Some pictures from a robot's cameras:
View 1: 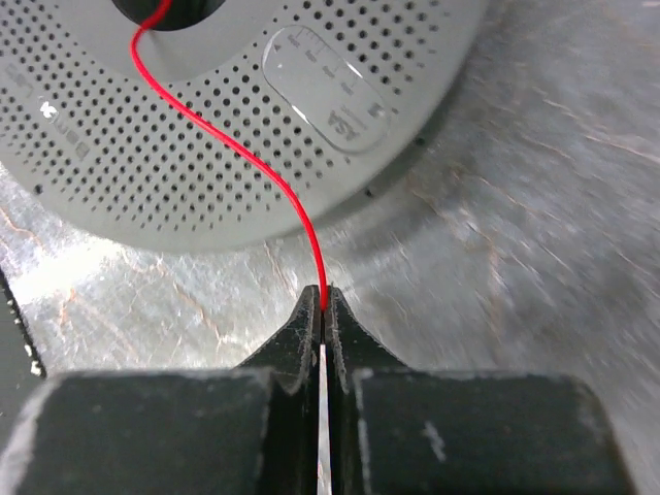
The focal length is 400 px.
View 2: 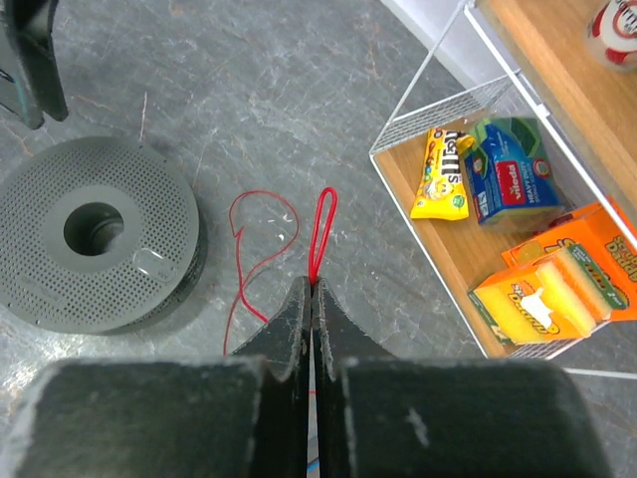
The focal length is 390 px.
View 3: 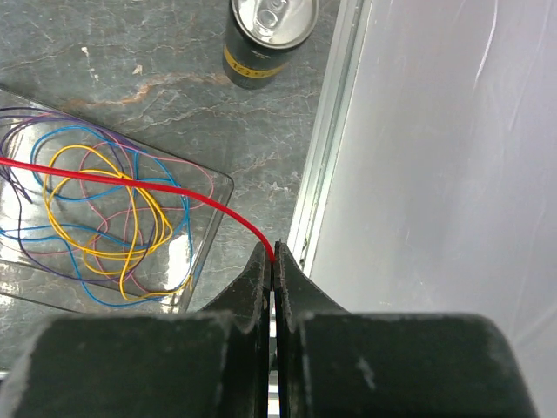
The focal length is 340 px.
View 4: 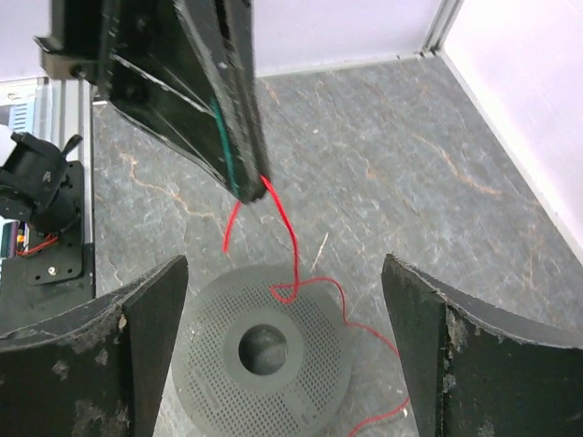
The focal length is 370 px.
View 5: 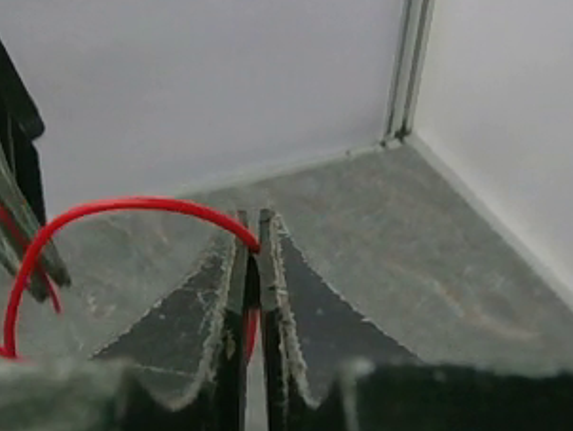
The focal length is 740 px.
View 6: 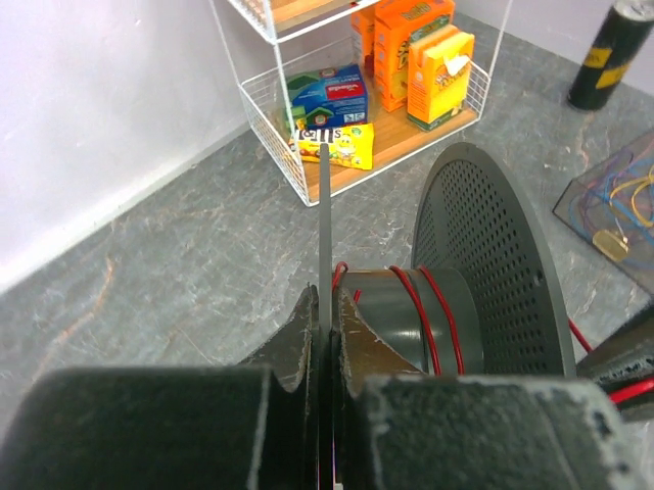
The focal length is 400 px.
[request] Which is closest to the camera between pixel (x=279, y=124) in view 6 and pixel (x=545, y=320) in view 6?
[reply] Pretty sure it's pixel (x=545, y=320) in view 6.
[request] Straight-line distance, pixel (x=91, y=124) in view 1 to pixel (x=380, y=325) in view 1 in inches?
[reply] I get 5.5in.
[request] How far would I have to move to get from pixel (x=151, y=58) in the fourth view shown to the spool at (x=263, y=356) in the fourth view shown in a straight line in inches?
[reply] Approximately 15.4in.
